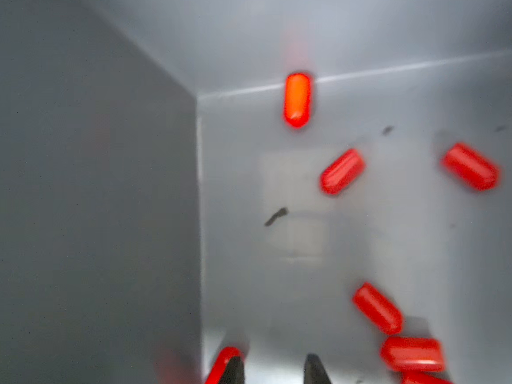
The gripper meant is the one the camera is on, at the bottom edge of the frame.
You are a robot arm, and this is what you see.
Left or right of the gripper: the tiny red plastic sleeve at (375, 306)? Answer: right
Tell me the distance from the camera to the tiny red plastic sleeve at (375, 306). Answer: 111 millimetres
Up or down from the gripper's aim in the wrist cam: how far to the tiny red plastic sleeve at (375, 306)? Answer: up 7 millimetres
